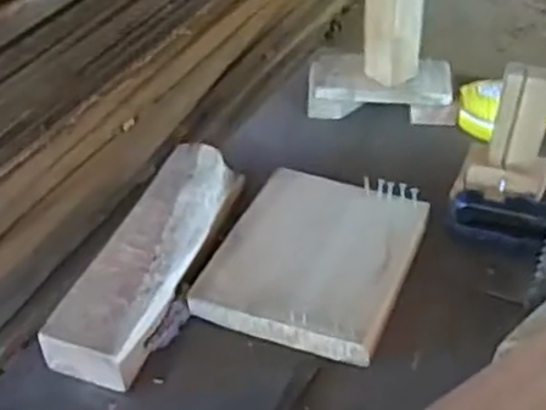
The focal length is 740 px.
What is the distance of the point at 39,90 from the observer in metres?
1.432

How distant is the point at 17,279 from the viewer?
128.7 cm

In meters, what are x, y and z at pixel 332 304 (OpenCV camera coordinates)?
(0.044, 0.073, 0.543)

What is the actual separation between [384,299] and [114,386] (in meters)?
0.205

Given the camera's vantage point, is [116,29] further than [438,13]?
No

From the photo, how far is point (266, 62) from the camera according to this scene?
1856 millimetres

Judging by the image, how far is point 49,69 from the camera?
4.762ft

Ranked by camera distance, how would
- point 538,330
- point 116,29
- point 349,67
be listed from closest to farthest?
point 538,330
point 349,67
point 116,29

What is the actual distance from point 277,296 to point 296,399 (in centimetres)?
8.0

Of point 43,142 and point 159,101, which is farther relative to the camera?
point 159,101

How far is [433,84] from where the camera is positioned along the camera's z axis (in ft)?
2.445

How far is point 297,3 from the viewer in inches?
80.02

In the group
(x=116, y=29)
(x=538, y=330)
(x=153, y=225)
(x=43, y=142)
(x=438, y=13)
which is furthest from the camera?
(x=438, y=13)

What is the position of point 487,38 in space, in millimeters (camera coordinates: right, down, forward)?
(649, -505, 2282)

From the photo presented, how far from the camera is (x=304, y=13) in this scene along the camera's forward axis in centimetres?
200.2

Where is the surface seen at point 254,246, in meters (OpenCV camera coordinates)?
(-0.015, 0.033, 0.593)

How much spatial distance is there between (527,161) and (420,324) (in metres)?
0.196

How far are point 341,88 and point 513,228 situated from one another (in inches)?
9.29

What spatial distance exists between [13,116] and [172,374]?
99.3 cm

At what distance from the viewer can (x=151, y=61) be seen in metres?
1.644

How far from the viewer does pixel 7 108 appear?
4.544 feet

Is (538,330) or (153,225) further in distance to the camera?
(153,225)

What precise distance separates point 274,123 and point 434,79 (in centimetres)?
16.7
